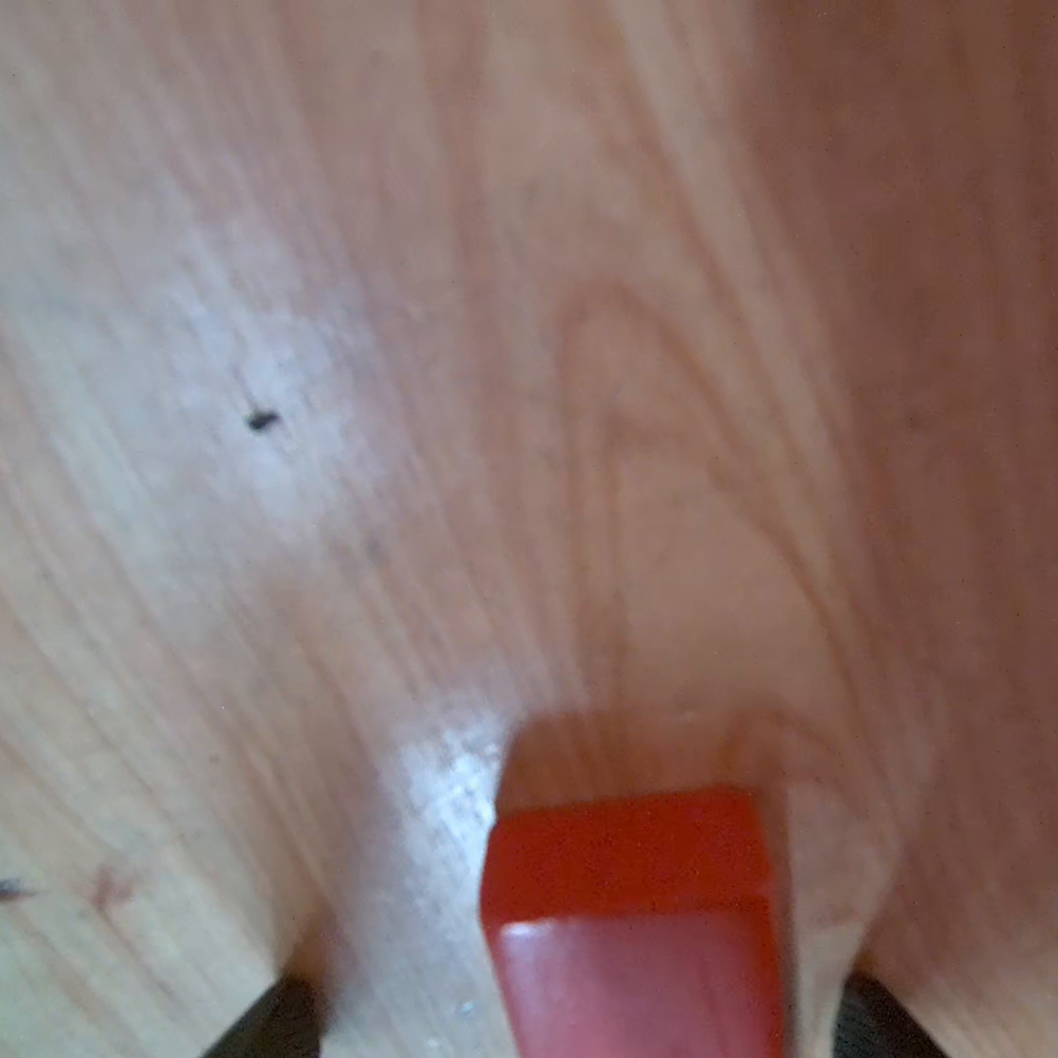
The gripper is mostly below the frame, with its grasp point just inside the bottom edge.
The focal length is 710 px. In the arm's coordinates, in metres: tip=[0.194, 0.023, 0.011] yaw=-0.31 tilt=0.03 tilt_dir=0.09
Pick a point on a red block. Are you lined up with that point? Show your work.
Red block: at (625, 890)
Spot straight below the gripper: (570, 1015)
Offset right in the image ≈ 0.005 m
Offset up in the image ≈ 0.032 m
Image right, in the arm's axes = (cos(yaw), sin(yaw)) = (cos(-0.31), sin(-0.31)) = (0.952, -0.305)
Image up, in the arm's axes = (-sin(yaw), cos(yaw)) = (0.305, 0.952)
Move = offset right × image right + offset up × image up = 0.005 × (0.952, -0.305) + 0.032 × (0.305, 0.952) = (0.015, 0.029) m
Target = tip + move = (0.194, 0.023) + (0.015, 0.029) = (0.209, 0.052) m
Distance to move = √(0.015² + 0.029²) = 0.033 m
Lined up (within 0.02 m)? 0.033 ≥ 0.02, so no
